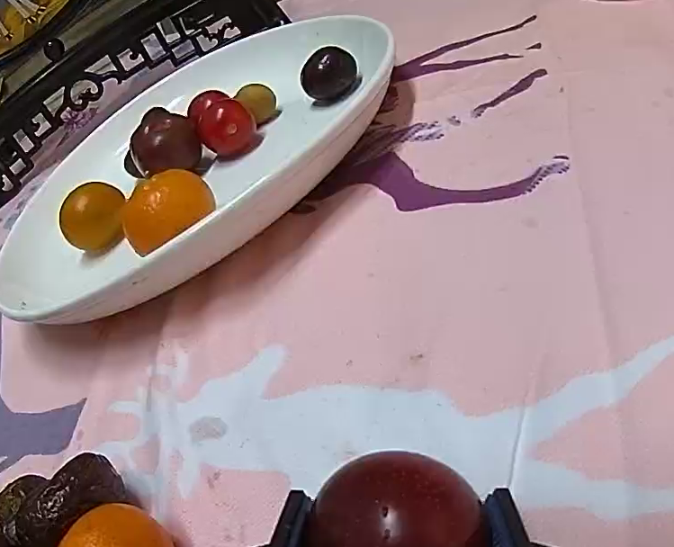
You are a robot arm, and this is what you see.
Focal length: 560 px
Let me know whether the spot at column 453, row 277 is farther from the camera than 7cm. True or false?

True.

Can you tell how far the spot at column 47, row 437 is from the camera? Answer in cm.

21.2cm.

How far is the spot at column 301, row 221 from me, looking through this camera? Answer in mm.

233mm.

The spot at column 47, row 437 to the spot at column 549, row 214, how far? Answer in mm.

221mm.

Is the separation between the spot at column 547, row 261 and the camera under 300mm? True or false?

True.

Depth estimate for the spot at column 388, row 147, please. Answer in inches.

9.7in.

